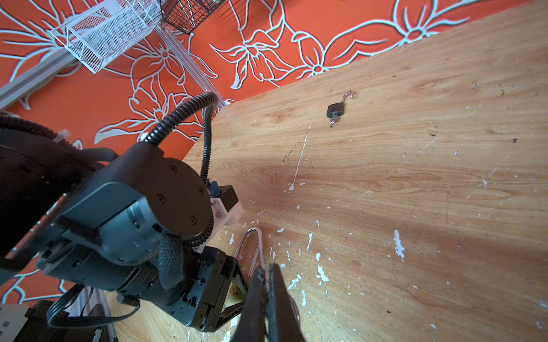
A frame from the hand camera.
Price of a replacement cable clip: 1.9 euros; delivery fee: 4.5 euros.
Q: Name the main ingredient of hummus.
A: Chickpeas
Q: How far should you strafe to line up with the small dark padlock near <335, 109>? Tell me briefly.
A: Probably 14.5 cm to the right.
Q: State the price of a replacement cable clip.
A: 1.9 euros
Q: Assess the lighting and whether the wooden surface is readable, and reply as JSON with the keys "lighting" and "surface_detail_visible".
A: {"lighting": "bright", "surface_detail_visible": true}
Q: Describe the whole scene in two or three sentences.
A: A black robot arm with cables reaches in from the left over a worn wooden surface with pale scuffs and chips. A small dark object that looks like a padlock lies on the wood. Behind it is a bright decorated wall with floral line patterns, and white and dark wire baskets are visible at the top left.
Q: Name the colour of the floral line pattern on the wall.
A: White
